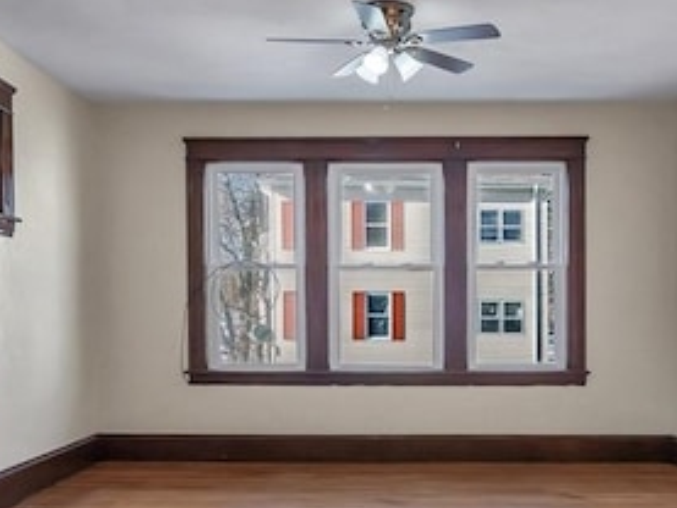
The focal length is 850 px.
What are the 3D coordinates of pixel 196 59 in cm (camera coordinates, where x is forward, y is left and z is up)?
(506, 81, 112)

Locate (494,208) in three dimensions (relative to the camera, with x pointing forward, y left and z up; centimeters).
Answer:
(626, -117, 33)

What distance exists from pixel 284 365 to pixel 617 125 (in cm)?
298

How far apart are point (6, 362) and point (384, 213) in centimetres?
286

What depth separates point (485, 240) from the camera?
620cm

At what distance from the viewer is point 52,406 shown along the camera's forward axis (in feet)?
18.0

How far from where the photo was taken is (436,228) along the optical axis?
6165mm

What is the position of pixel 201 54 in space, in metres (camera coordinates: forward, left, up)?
(4.96, 0.77, 1.13)

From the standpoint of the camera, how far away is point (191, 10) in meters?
4.21

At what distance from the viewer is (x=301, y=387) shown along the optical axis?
6152 millimetres

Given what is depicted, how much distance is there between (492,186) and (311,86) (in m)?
1.57

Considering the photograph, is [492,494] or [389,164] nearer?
[492,494]

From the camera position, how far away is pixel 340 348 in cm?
625

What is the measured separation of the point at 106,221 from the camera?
6302mm

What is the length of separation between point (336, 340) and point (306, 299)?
0.37m

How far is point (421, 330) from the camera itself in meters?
6.32

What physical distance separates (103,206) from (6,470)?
215 cm

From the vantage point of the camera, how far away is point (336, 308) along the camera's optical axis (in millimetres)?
6212

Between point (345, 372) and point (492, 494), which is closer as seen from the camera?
point (492, 494)

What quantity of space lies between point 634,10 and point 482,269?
2452 mm
